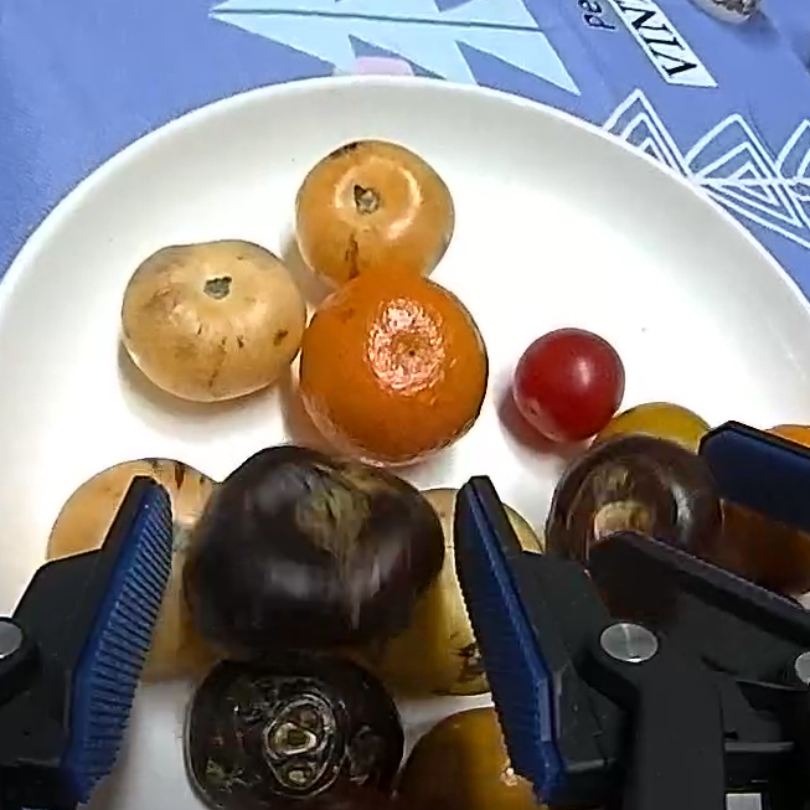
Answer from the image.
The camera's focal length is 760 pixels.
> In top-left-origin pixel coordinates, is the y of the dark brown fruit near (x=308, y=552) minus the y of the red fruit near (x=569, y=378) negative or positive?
Positive
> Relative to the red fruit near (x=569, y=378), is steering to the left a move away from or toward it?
Away from
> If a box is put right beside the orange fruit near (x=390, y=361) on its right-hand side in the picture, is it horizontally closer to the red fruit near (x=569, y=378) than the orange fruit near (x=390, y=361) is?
Yes
